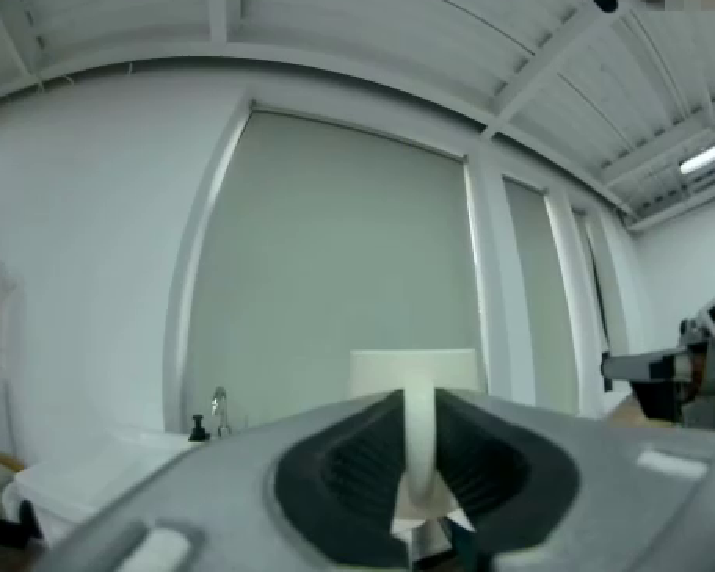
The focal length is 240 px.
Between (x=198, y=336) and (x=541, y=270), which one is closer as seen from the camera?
(x=198, y=336)

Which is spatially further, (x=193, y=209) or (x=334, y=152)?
(x=334, y=152)

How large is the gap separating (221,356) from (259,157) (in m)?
1.16

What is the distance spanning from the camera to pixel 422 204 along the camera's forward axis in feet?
5.16

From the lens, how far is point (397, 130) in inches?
64.40

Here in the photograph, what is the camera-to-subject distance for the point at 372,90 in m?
1.51

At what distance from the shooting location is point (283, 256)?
125.1 cm

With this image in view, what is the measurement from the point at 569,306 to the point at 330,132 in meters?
2.69

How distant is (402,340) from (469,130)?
186.4 centimetres

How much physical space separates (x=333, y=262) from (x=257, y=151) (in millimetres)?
886

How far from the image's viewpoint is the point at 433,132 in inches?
63.92

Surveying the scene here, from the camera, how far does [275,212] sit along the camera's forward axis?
1.30 m

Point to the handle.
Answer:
(417, 442)

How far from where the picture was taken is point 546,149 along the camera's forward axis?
1664mm

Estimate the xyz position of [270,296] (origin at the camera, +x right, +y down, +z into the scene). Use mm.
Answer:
(-436, 56, 1186)

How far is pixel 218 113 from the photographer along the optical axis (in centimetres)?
118.6

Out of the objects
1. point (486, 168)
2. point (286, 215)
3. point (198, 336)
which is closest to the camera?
point (198, 336)

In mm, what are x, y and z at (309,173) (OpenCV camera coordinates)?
(-319, -704, 1418)
